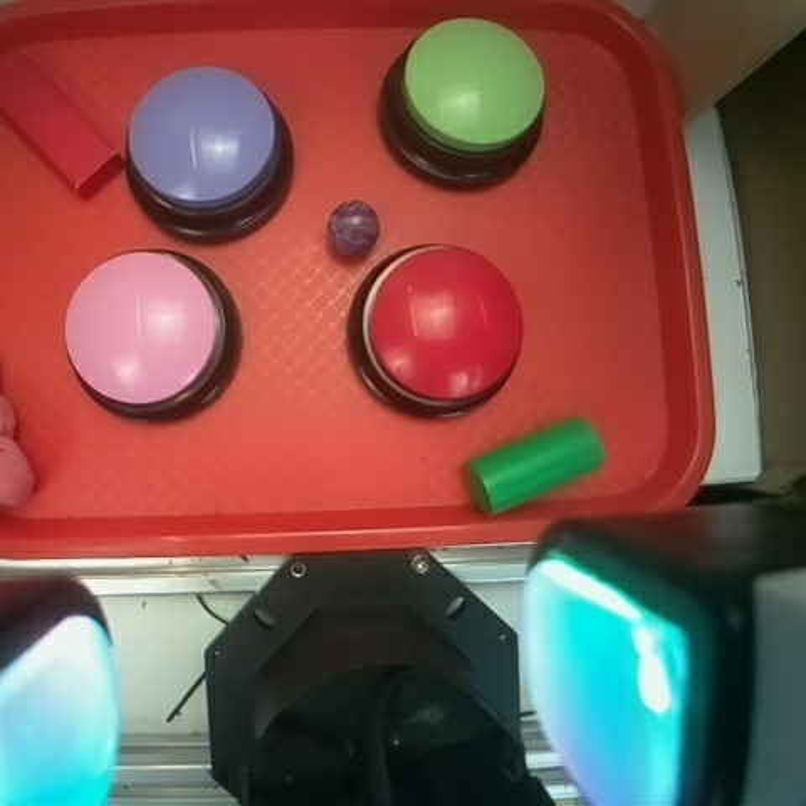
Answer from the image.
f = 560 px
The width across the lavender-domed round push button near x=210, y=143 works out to 3 in.
